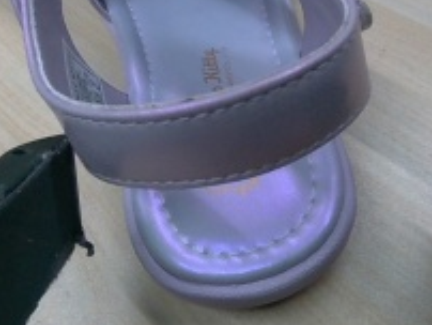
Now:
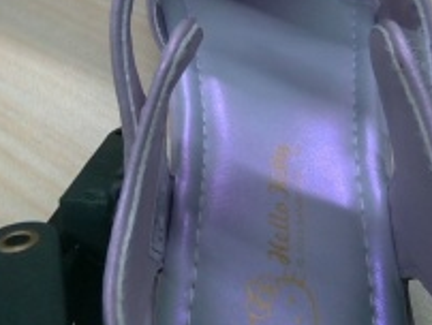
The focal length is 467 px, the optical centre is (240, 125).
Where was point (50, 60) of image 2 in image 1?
out of view
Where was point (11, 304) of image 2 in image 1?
on the gripper
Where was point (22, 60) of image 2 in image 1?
out of view
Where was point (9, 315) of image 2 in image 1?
on the gripper
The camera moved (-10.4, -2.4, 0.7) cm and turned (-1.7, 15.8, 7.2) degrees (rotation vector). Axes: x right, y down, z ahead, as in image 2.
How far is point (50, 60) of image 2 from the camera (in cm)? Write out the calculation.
In image 1: out of view, so can't triangulate
Depth by eye ≈ 14.4 cm
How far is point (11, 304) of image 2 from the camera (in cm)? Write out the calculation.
In image 1: it moves with the camera, so can't triangulate
Depth by eye ≈ 5.3 cm
